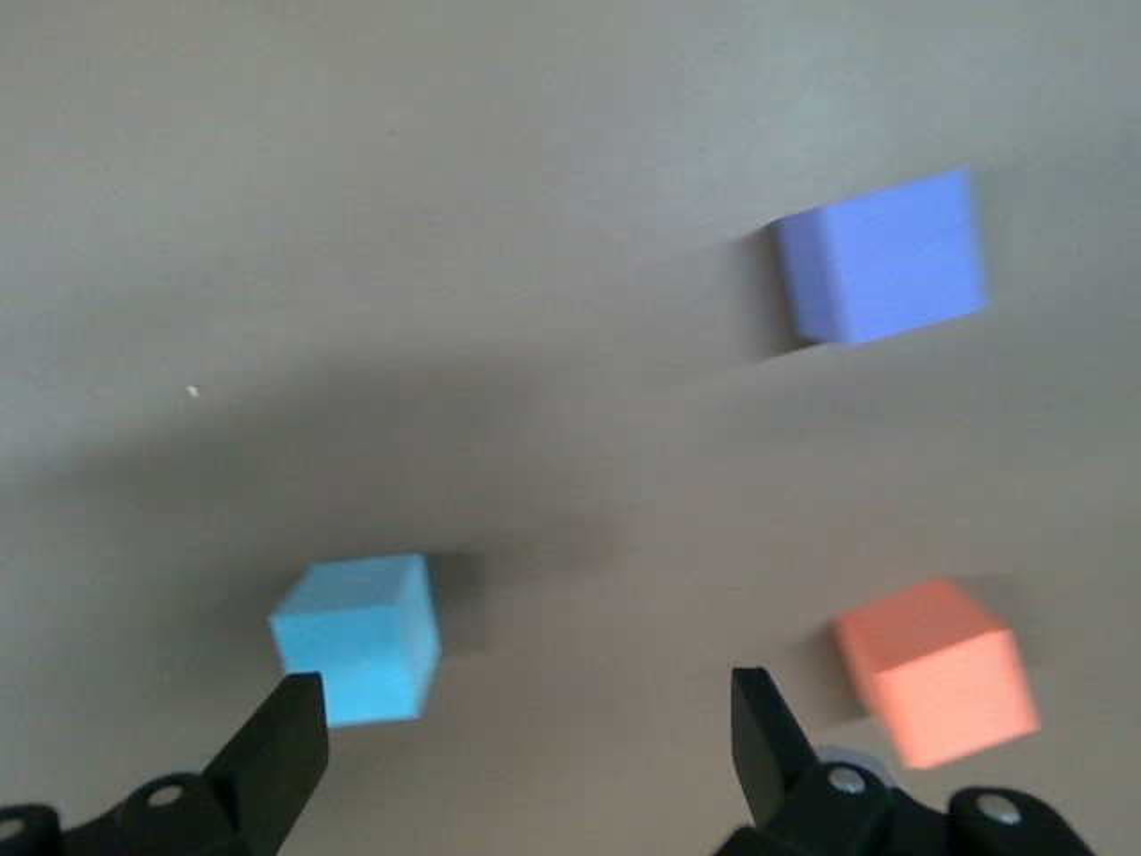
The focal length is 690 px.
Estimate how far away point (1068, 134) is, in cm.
33.1
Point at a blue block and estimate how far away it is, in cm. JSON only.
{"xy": [361, 633], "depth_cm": 31.6}
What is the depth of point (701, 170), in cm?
33.0
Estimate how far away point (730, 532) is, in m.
0.37
